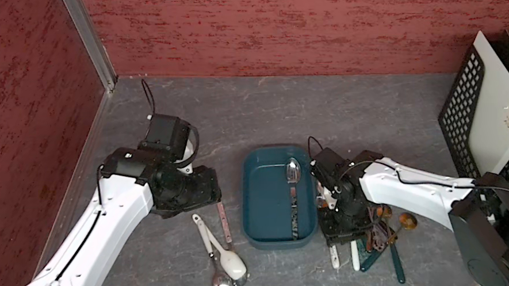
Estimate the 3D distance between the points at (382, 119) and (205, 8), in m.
0.554
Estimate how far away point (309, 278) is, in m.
0.866
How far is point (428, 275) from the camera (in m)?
0.876
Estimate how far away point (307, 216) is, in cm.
95.4
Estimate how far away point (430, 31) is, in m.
1.142
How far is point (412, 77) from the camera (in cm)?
123.8
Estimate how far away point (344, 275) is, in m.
0.875
